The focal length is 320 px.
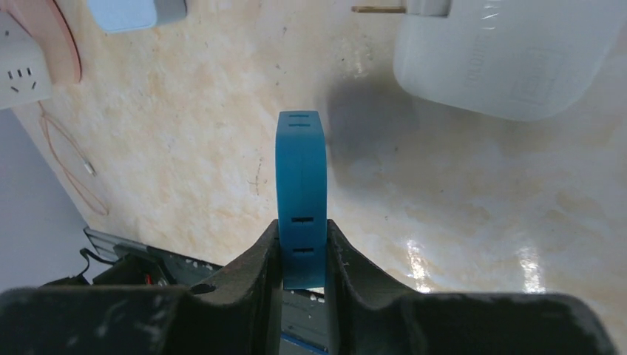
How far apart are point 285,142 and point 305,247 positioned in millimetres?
38

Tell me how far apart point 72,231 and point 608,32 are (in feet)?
2.854

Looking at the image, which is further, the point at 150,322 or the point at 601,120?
the point at 601,120

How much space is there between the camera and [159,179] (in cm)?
31.8

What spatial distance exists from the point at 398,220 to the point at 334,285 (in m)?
0.072

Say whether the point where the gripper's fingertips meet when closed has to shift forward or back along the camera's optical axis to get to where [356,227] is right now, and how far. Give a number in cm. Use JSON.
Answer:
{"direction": "forward", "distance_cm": 3.1}

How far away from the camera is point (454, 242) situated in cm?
14.6

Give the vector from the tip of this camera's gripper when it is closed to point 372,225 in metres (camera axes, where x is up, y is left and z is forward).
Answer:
(-0.004, -0.035, 0.023)

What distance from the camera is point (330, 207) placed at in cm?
18.5

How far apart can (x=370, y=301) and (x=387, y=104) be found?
0.305ft

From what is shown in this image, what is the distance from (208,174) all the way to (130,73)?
0.337 ft

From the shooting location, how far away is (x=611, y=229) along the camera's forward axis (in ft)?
0.348

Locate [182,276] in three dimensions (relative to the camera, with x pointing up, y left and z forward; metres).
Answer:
(-0.128, 0.172, 0.419)

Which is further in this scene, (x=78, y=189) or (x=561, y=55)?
(x=78, y=189)

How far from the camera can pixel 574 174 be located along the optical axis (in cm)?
10.5

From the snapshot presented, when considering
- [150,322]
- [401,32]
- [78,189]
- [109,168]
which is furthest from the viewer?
[78,189]

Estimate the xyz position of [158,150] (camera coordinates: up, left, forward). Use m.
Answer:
(0.026, 0.141, 0.289)

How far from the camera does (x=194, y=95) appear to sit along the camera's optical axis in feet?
0.704

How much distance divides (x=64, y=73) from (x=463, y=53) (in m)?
0.346

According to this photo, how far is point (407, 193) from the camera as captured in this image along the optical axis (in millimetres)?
149

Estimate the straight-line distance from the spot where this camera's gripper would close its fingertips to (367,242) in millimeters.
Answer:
49

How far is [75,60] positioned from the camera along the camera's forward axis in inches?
11.54

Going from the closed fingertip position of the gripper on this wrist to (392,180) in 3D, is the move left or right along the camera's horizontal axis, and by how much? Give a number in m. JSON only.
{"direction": "right", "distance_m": 0.041}

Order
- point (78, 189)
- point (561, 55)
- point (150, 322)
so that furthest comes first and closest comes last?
point (78, 189), point (561, 55), point (150, 322)

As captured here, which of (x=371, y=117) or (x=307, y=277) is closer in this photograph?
(x=307, y=277)

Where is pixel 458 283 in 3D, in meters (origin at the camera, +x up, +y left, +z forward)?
(-0.051, -0.071, 0.155)

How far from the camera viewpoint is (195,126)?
0.232 meters
